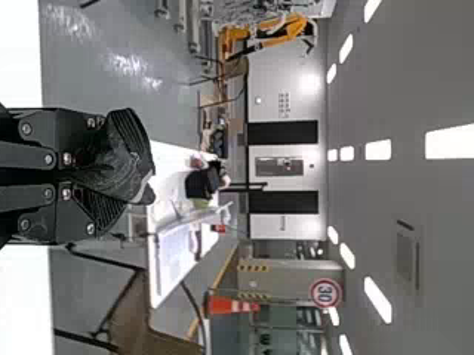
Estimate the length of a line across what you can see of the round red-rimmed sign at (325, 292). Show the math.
Actual size ≈ 47.5 cm
Endpoints: (310, 292), (341, 292)
Size in the image = 341 − 310 = 31 px
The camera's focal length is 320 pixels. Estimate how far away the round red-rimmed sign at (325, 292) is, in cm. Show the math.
Distance = focal length × actual size / size in the image = 320 × 47.5 / 31 = 490.3 cm
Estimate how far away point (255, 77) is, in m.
8.464
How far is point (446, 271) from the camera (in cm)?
300.1
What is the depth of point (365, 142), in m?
5.601
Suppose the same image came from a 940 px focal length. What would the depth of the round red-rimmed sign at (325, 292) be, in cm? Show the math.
Distance = focal length × actual size / size in the image = 940 × 47.5 / 31 = 1440.3 cm
